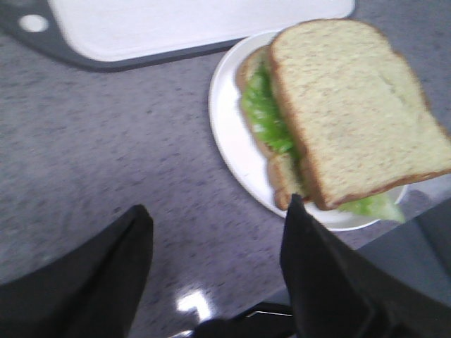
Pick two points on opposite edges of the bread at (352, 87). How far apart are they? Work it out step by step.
Actual size ≈ 13.8 cm
Edges: (329, 20), (387, 189)
Apparent size = sqrt((387 - 329)^2 + (189 - 20)^2) = 179 px
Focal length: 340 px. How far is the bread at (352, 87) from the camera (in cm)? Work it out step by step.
Distance = focal length * actual size / apparent size = 340 * 13.8 / 179 = 26.2 cm
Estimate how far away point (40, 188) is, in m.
0.229
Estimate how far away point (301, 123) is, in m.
0.239
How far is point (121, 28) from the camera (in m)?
0.280
